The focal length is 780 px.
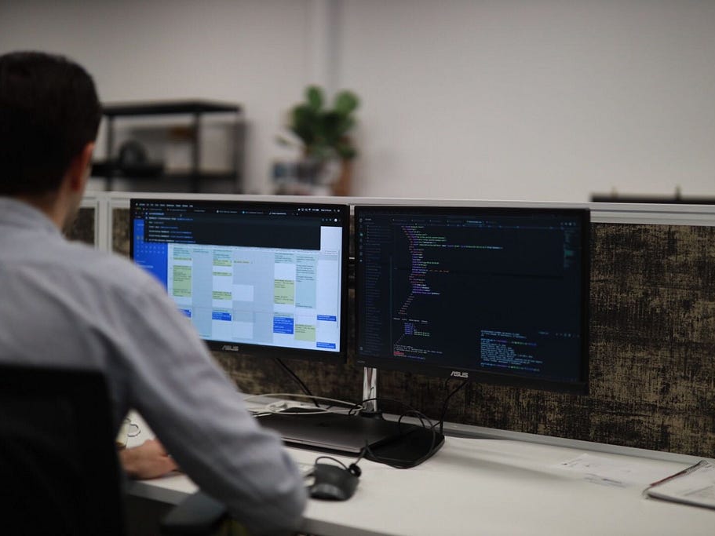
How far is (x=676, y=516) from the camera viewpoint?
1.10 metres

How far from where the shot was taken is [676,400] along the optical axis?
134cm

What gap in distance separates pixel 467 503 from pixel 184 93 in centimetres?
498

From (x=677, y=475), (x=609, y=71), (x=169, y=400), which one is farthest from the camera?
(x=609, y=71)

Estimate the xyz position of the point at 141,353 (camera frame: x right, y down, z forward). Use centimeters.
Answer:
(-22, 9, 79)

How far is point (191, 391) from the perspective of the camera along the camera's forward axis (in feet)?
2.63

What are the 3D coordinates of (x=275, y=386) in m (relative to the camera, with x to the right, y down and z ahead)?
(-0.18, 0.26, 1.70)

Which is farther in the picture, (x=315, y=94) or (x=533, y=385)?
(x=315, y=94)

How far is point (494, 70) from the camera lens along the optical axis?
450 centimetres

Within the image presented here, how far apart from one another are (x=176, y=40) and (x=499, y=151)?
2584 mm

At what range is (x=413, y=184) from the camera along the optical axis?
481 centimetres

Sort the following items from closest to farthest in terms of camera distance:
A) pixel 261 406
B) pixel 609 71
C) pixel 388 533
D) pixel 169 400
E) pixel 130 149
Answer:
pixel 169 400
pixel 388 533
pixel 261 406
pixel 609 71
pixel 130 149

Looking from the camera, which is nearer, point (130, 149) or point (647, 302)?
point (647, 302)

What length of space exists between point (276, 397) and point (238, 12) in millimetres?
4206

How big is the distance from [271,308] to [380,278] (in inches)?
9.2

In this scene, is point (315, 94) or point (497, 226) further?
point (315, 94)

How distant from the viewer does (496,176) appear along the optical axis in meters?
4.51

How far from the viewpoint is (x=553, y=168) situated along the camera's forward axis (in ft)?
14.2

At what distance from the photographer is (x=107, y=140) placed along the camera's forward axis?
233 inches

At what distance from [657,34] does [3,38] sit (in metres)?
5.16

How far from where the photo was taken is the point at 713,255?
130 cm

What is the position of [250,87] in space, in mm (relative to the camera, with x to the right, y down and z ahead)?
(-732, -1237, 5313)

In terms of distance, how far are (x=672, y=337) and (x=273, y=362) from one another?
2.66 ft
